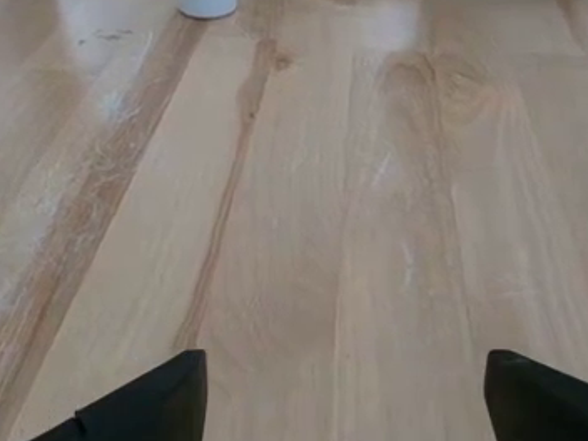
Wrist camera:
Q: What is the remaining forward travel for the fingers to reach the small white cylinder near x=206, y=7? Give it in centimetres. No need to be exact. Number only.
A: 29
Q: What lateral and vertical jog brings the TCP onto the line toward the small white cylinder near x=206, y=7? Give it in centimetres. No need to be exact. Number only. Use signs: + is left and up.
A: +7, +10
